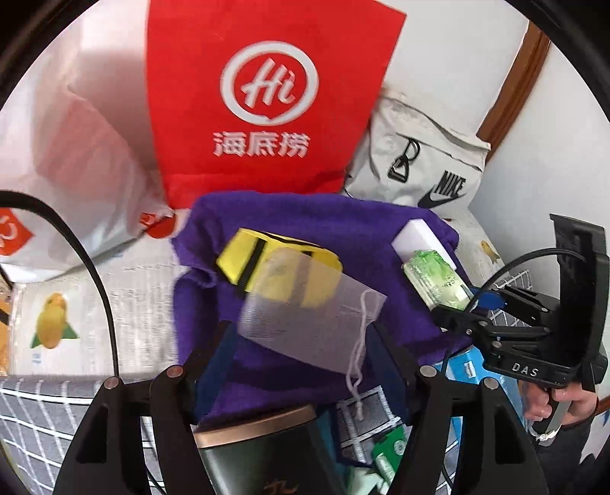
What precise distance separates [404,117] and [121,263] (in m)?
0.388

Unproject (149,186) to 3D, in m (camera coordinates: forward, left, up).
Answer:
(0.230, 0.184, 0.095)

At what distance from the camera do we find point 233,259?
19.9cm

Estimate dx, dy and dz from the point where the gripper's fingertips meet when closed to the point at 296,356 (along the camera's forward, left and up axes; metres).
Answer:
(0.041, 0.003, -0.037)

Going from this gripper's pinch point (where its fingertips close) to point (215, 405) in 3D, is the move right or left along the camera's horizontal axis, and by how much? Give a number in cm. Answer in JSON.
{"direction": "left", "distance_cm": 5.5}

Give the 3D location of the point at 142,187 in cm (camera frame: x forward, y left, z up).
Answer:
(21.3, 18.2, 8.8)

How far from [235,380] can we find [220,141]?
21.3 centimetres

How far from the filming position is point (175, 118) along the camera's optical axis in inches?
6.39

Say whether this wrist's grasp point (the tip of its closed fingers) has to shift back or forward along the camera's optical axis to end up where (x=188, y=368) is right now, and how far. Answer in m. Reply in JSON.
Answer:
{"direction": "back", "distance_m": 0.056}

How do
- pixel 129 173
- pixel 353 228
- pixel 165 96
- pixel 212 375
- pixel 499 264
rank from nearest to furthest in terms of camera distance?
pixel 212 375 → pixel 165 96 → pixel 129 173 → pixel 353 228 → pixel 499 264

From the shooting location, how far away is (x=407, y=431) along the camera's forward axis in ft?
0.567

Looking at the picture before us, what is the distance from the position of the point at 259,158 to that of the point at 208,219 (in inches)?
3.31

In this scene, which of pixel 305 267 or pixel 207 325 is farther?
pixel 305 267

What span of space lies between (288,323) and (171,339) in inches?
4.28

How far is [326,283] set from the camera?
0.198m

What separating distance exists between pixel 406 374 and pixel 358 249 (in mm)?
219

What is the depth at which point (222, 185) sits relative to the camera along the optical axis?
24.6cm

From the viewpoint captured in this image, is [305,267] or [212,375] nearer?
[212,375]

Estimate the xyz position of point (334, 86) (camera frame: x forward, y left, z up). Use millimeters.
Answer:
(172, -32, 168)

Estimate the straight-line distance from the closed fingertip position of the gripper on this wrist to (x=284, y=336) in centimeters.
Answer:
5.3

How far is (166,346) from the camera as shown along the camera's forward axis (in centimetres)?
17.5

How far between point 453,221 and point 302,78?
41.5 centimetres

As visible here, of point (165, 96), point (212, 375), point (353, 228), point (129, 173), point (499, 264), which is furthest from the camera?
point (499, 264)

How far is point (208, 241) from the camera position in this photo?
0.715 feet

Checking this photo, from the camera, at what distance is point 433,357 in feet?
0.628

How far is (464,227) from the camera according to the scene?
16.35 inches

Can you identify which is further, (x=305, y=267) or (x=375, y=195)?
(x=375, y=195)
